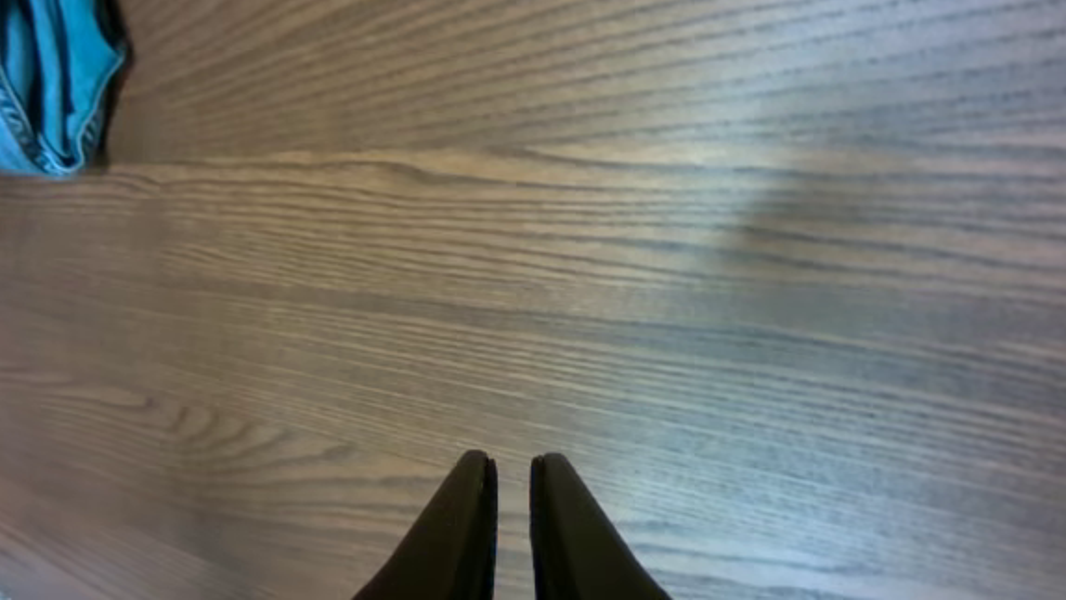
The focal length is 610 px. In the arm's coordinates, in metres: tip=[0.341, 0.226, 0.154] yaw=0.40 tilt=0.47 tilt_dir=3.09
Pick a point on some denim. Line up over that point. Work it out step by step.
Denim: at (23, 51)
Going straight down, the gripper lands at: (685, 268)
Offset right in the picture ≈ -0.402 m
Offset up in the picture ≈ 0.097 m
Picture right, in the arm's axes = (cos(yaw), sin(yaw)) = (cos(0.40), sin(0.40)) = (0.921, 0.389)
Picture up, in the arm's axes = (-sin(yaw), cos(yaw)) = (-0.389, 0.921)
Move = offset right × picture right + offset up × picture up = -0.402 × (0.921, 0.389) + 0.097 × (-0.389, 0.921) = (-0.408, -0.067) m
Target = tip + move = (0.341, 0.226) + (-0.408, -0.067) = (-0.067, 0.159) m
Length of the move = √((-0.408)² + (-0.067)²) = 0.413 m
Lined up already (within 0.02 m)? 0.413 ≥ 0.02, so no
